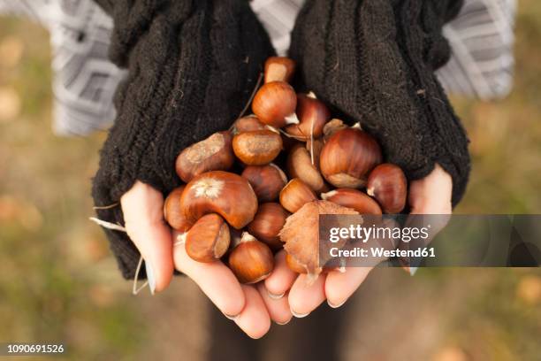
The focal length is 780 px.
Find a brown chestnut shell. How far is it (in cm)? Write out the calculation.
Pixel: (220, 198)
Edges: (182, 193), (256, 203)
Size in pixels = √((256 - 182)² + (203 - 193)²) = 75 px
Physical size ≈ 3.7 cm
Distance from the camera = focal length × physical size / size in pixels = 780 × 3.7 / 75 = 38.5 cm
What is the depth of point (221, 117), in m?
0.424
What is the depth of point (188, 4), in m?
0.426
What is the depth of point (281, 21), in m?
0.489
